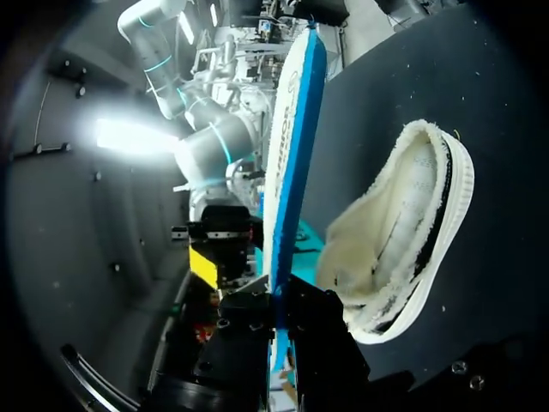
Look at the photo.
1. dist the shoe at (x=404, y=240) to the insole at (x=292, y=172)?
173 mm.
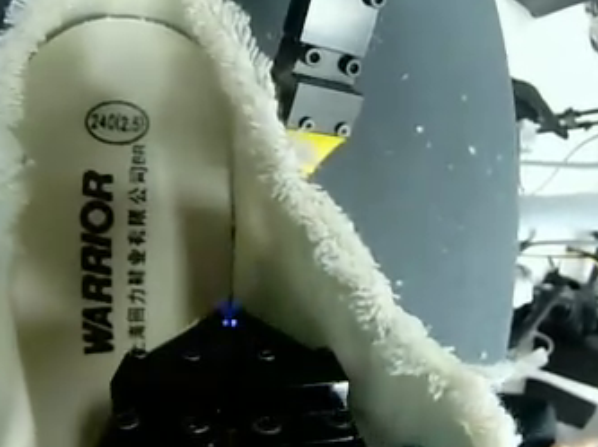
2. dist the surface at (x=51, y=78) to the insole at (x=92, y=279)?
55 mm.
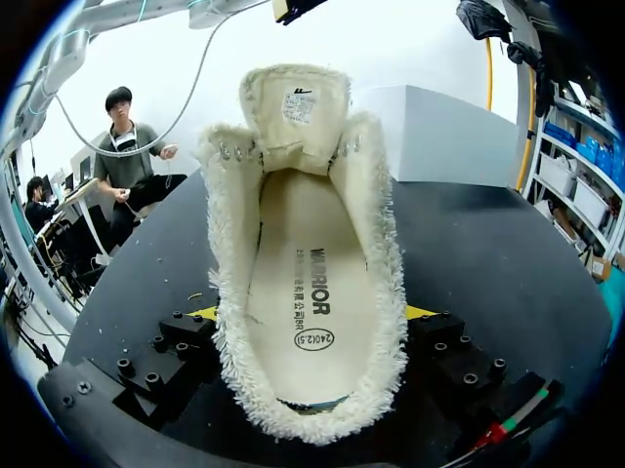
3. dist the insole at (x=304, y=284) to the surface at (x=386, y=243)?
47 mm.
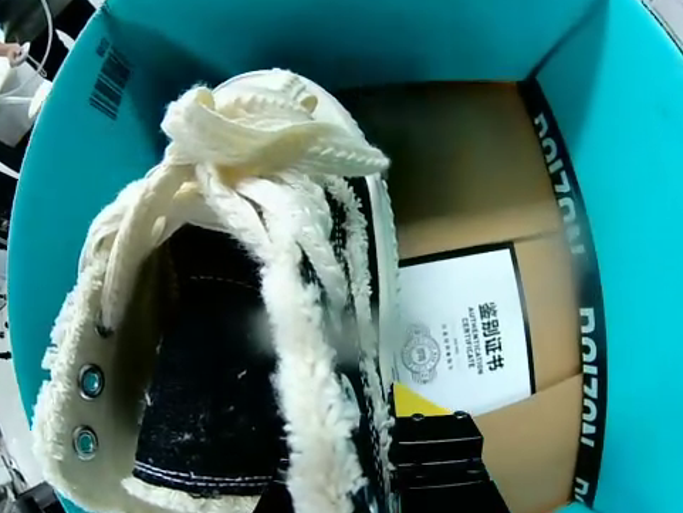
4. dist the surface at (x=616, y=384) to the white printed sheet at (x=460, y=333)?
126 mm.
